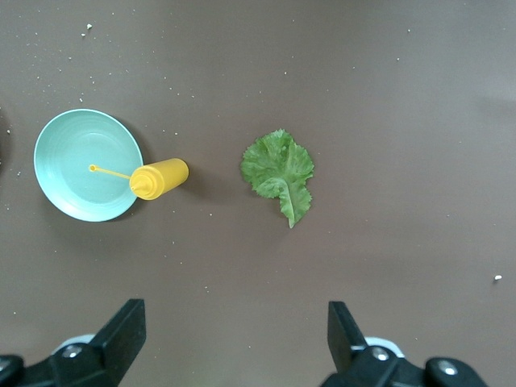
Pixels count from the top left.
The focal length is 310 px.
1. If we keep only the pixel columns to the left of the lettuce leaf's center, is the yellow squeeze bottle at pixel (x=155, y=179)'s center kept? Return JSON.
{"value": "yes"}
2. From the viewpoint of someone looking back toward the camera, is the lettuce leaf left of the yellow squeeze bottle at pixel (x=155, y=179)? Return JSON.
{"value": "yes"}
